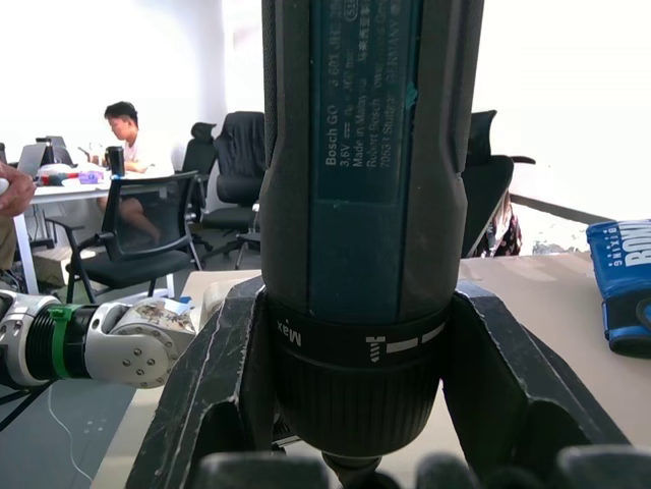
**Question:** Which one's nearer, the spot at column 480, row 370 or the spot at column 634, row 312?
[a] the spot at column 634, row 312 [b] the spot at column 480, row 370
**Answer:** b

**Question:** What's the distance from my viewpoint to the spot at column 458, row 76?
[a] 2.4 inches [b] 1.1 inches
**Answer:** a

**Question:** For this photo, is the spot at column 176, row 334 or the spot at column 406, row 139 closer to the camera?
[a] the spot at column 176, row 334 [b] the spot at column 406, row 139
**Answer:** b

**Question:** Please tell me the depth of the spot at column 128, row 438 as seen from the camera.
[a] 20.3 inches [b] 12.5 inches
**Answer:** b

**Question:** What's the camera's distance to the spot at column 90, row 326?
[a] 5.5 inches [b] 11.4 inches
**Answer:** b

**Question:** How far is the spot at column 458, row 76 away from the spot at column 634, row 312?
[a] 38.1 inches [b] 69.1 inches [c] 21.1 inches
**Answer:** c

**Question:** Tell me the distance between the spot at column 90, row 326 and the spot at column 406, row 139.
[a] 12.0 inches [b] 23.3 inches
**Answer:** a

